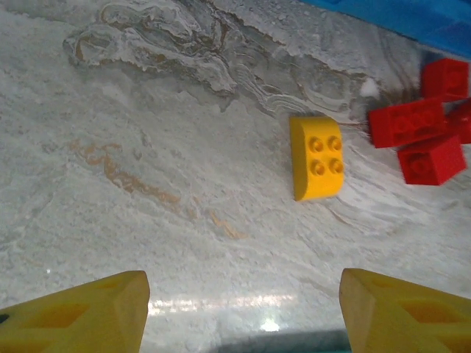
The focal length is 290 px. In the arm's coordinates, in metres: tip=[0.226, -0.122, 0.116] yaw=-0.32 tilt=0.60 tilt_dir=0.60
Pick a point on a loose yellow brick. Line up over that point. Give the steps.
Loose yellow brick: pixel (318, 157)
Spot straight below the gripper: (182, 233)
Error right in the picture ≈ 0.091 m
Error up in the picture ≈ 0.050 m
Picture right, in the arm's axes = (cos(yaw), sin(yaw)) = (cos(-0.32), sin(-0.32)) = (0.949, -0.315)
Picture up, in the arm's axes = (-sin(yaw), cos(yaw)) = (0.315, 0.949)
Move = error right × picture right + error up × picture up = 0.091 × (0.949, -0.315) + 0.050 × (0.315, 0.949) = (0.102, 0.019) m
New position = tip + move = (0.226, -0.122) + (0.102, 0.019) = (0.328, -0.103) m
Distance to move = √(0.102² + 0.019²) = 0.104 m
Lined up to begin with (within 0.02 m)? 0.104 ≥ 0.02, so no
